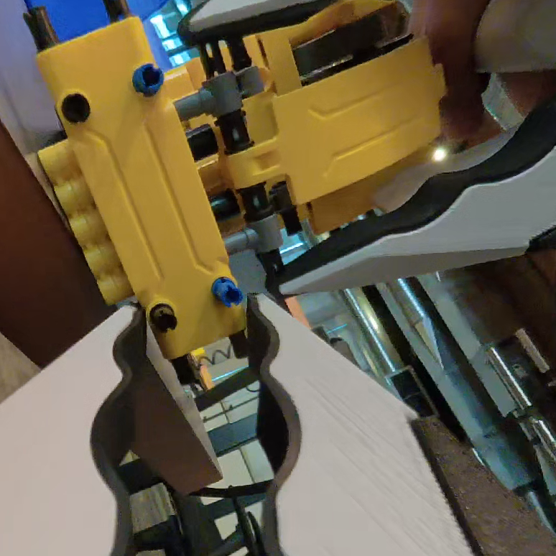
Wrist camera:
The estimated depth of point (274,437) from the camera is 4.0in.
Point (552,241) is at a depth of 6.3in.
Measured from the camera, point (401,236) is 5.7in away.
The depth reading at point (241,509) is 69.9in.
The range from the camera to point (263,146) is 5.4in.
